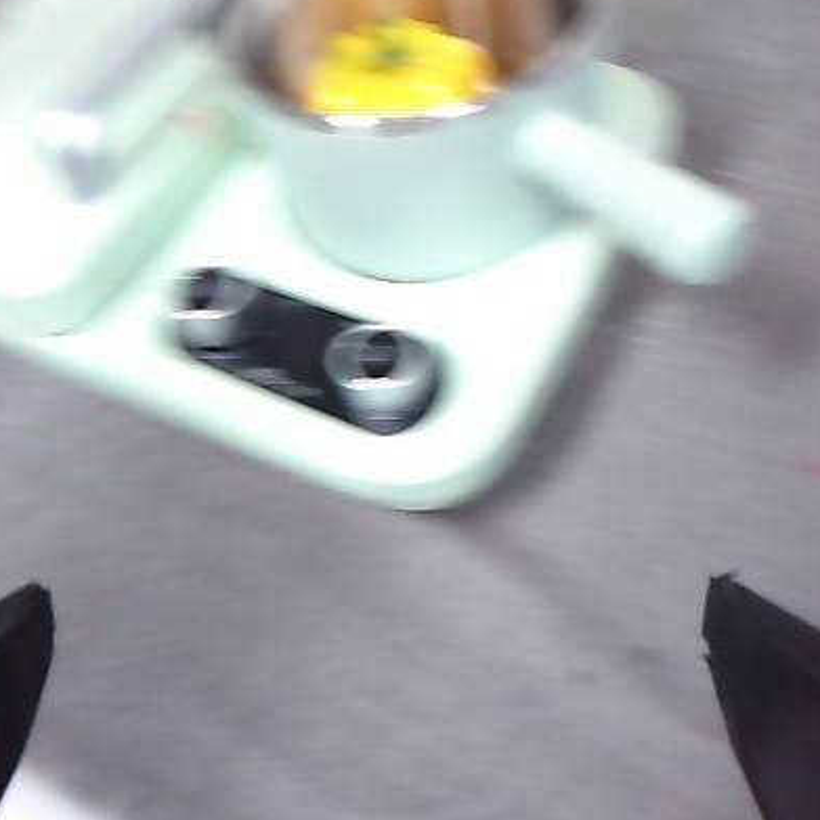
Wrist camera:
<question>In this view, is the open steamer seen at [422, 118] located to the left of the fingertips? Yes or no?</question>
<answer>no</answer>
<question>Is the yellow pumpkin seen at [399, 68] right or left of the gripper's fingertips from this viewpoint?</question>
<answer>right</answer>
